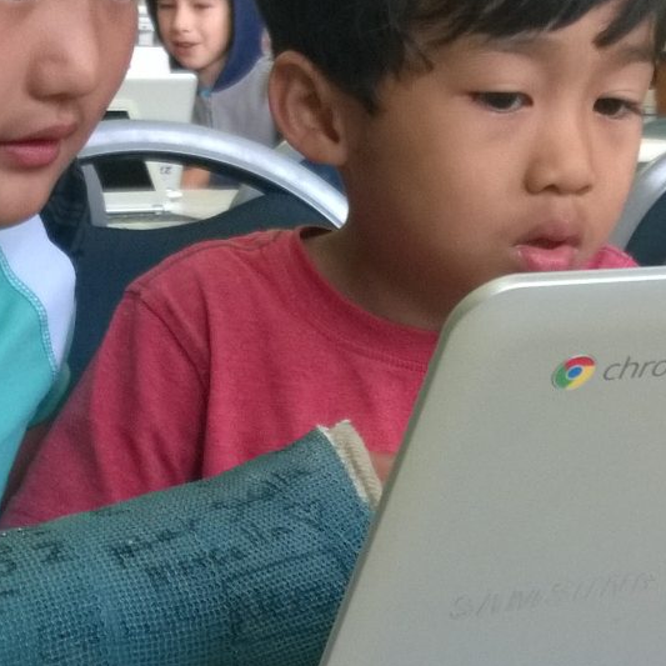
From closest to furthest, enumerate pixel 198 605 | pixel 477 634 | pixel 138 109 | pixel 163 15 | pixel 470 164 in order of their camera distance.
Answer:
pixel 477 634, pixel 198 605, pixel 470 164, pixel 138 109, pixel 163 15

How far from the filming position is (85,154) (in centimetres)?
115

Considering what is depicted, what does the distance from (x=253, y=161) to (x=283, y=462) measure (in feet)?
2.27

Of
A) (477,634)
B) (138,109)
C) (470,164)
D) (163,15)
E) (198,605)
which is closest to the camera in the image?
(477,634)

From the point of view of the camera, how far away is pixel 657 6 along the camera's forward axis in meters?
0.83

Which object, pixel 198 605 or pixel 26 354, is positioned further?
pixel 26 354

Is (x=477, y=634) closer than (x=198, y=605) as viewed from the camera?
Yes

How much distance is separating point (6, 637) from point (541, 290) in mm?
244

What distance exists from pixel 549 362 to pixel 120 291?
0.80 m

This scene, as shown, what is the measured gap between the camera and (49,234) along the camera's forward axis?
41.8 inches

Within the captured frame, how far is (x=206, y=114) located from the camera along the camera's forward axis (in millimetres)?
3676

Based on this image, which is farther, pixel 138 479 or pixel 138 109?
pixel 138 109

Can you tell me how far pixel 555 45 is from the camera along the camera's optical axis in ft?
2.62

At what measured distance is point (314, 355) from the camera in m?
0.94

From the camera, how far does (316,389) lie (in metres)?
0.93

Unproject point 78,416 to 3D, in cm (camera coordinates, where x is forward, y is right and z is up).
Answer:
(91, -16, -5)

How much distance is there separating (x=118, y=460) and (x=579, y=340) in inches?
22.3

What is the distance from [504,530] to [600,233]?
0.47 meters

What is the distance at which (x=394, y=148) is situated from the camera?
2.81 feet

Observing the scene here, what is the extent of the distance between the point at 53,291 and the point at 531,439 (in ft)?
2.13

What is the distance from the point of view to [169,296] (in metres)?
0.95

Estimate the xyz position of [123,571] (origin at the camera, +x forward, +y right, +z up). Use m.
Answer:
(0.53, -0.07, -0.08)

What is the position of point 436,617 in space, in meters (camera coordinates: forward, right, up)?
(0.41, 0.03, -0.08)
